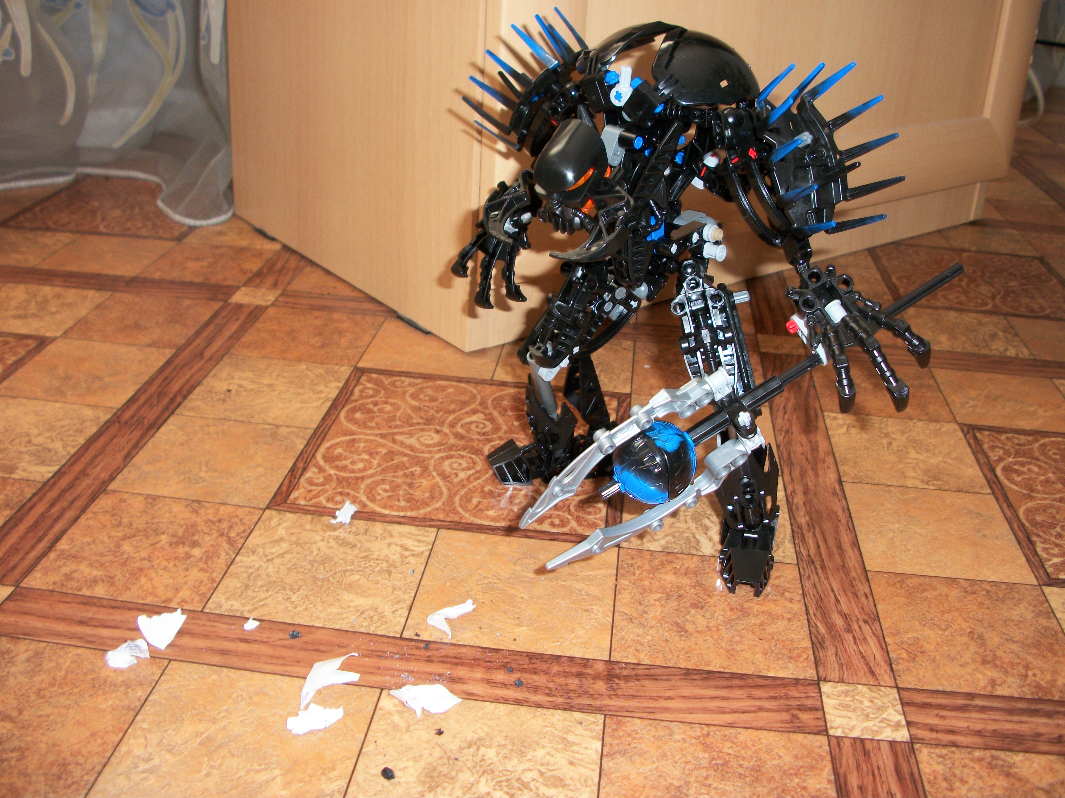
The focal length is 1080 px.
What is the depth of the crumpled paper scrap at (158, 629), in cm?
42.8
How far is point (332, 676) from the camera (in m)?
0.402
